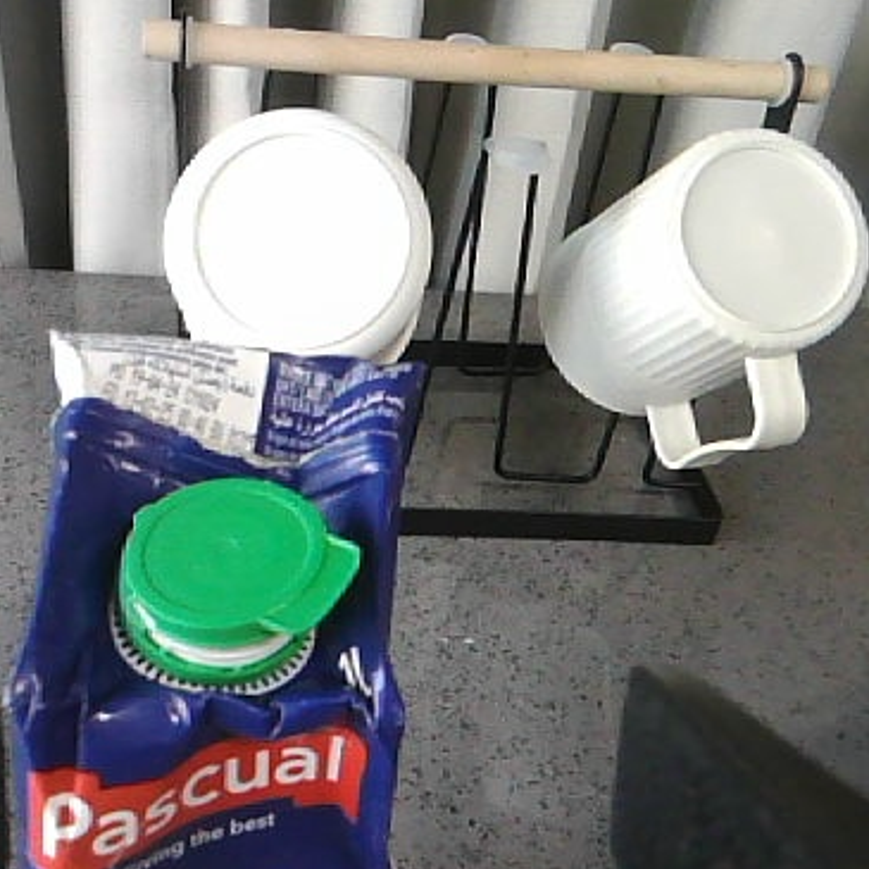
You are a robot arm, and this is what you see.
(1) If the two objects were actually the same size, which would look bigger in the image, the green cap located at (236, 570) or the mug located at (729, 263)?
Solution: The green cap.
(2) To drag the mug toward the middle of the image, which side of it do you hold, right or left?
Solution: Left.
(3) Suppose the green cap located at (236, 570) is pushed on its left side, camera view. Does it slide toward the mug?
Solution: Yes.
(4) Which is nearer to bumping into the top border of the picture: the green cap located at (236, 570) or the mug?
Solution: The mug.
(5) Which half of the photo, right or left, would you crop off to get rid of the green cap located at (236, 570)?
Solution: Left.
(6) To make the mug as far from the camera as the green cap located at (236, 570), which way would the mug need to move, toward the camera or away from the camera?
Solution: Toward the camera.
